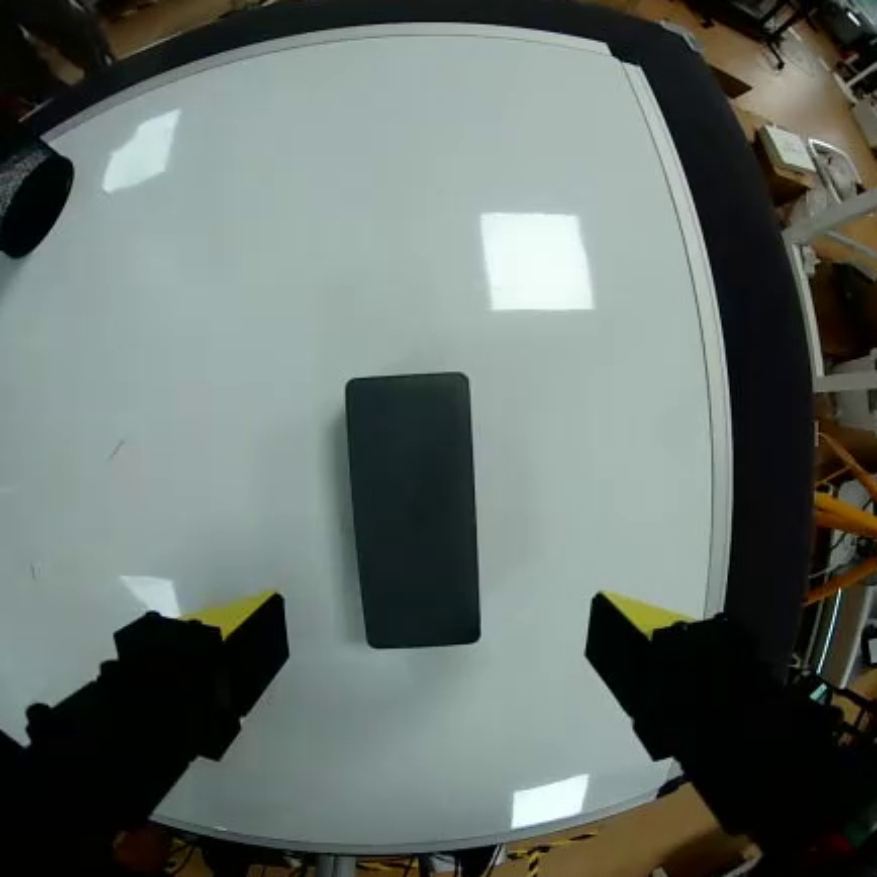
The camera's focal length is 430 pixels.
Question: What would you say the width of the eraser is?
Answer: 0.046 metres

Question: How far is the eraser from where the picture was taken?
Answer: 0.157 metres

